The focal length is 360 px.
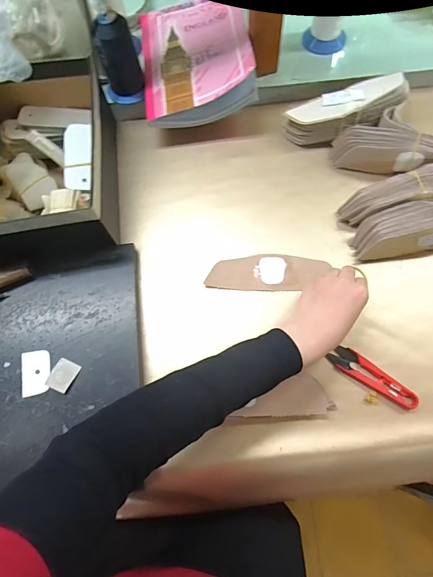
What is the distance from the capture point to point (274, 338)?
1.189ft

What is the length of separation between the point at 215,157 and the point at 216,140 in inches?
1.28

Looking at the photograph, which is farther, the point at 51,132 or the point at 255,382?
the point at 51,132

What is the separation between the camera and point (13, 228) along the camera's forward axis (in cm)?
40.6

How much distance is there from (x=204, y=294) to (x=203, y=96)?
28.3 cm

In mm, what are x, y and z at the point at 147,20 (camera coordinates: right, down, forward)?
(-114, -446, 592)

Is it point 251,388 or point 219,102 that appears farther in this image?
point 219,102

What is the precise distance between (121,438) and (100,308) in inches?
8.10

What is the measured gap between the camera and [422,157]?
18.68 inches

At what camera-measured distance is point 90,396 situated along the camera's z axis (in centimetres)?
41.5

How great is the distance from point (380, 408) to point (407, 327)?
0.110m

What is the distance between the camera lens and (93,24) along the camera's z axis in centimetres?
46.8

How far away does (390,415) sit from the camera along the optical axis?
413mm

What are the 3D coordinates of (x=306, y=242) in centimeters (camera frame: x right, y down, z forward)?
(12.3, -6.4, 49.0)

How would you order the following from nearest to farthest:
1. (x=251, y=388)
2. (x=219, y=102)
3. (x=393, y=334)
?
1. (x=251, y=388)
2. (x=393, y=334)
3. (x=219, y=102)

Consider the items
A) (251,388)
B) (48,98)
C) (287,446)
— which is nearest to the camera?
(251,388)

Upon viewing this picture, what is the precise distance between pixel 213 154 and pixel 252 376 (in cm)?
35.4

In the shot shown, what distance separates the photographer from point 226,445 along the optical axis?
0.409m

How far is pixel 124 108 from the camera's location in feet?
1.894

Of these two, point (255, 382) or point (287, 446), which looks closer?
point (255, 382)

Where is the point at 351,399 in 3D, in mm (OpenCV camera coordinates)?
(160, 132, 422)

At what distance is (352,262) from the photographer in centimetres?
48.0

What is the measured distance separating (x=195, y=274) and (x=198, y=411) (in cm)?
21.0
